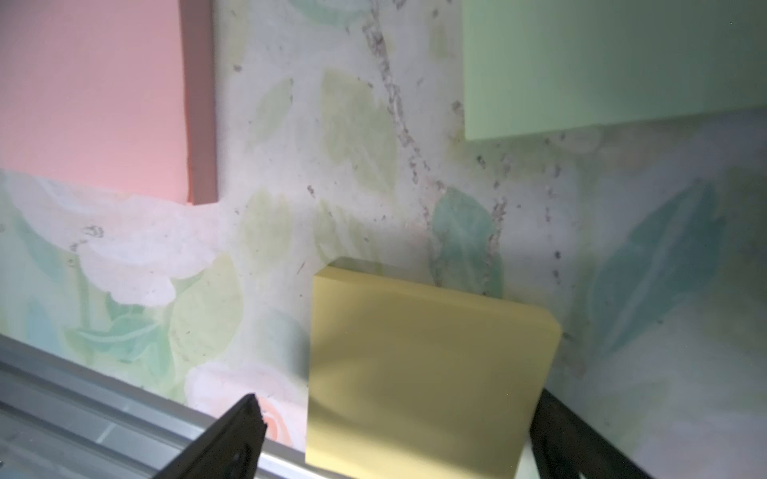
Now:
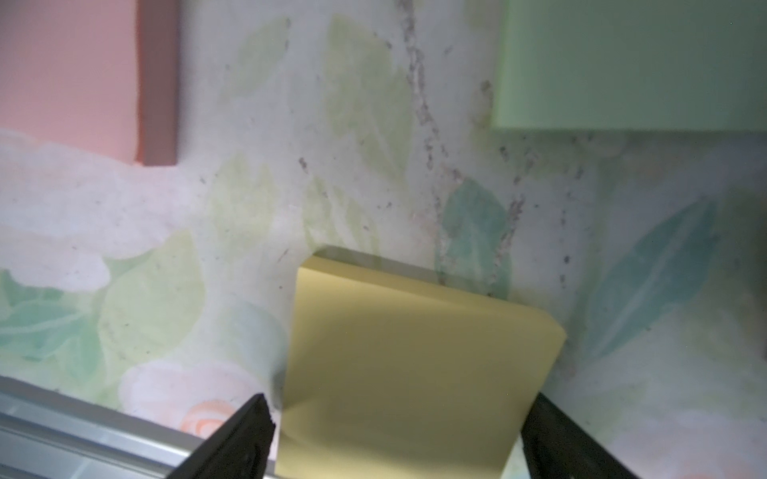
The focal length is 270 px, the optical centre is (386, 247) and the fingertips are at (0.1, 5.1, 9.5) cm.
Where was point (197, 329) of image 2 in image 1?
[238, 334]
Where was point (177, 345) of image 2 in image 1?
[225, 348]
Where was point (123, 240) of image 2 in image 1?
[183, 264]
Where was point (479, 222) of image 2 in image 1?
[466, 226]
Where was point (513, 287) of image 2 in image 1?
[507, 285]
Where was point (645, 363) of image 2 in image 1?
[661, 359]
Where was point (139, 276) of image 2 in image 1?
[195, 292]
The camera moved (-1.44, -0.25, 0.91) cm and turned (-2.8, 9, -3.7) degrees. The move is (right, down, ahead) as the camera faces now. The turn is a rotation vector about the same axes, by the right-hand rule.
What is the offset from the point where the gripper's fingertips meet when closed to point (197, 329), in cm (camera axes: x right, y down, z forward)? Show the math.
Same point in image 1: (238, 334)
Lens distortion: small
Without the rotation = (238, 334) rotated by (2.8, -9, 3.7) degrees = (174, 316)
Disparity in x = 174 - 197 = -23 px
Pixels from centre = 174 - 386 = -212 px
Depth = (focal length * move right - pixels from centre * move ahead) / disparity = (270 * (-1.44) - (-212) * 0.91) / (-23) = (-388.8 - (-192.92)) / (-23) = -195.88 / (-23) = 8.5 cm
Right of the camera ≈ -6.0 cm
Down from the camera ≈ 2.4 cm
From the fingertips = (right, down, depth) - fingertips = (-6.0, 2.4, 8.5) - (0.1, 5.1, 9.5) = (-6.1, -2.7, -1.0) cm
If I closed now, would that point be between the fingertips? no
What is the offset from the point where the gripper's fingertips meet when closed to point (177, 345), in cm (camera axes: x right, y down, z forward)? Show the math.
Same point in image 1: (225, 348)
Lens distortion: small
Without the rotation = (225, 348) rotated by (2.8, -9, 3.7) degrees = (158, 331)
Disparity in x = 158 - 177 = -19 px
Pixels from centre = 158 - 386 = -228 px
Depth = (focal length * move right - pixels from centre * move ahead) / disparity = (270 * (-1.44) - (-228) * 0.91) / (-19) = (-388.8 - (-207.48)) / (-19) = -181.32 / (-19) = 9.5 cm
Right of the camera ≈ -7.4 cm
Down from the camera ≈ 3.2 cm
From the fingertips = (right, down, depth) - fingertips = (-7.4, 3.2, 9.5) - (0.1, 5.1, 9.5) = (-7.5, -1.9, 0.0) cm
If I closed now, would that point be between the fingertips? no
